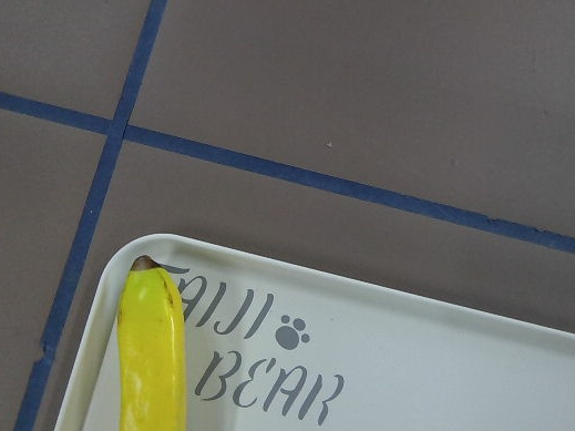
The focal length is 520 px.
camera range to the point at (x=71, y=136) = 31.5 cm.
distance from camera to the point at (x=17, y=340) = 29.7 cm.
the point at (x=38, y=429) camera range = 29.0 cm.
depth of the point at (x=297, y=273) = 30.2 cm.
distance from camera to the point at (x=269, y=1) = 33.2 cm.
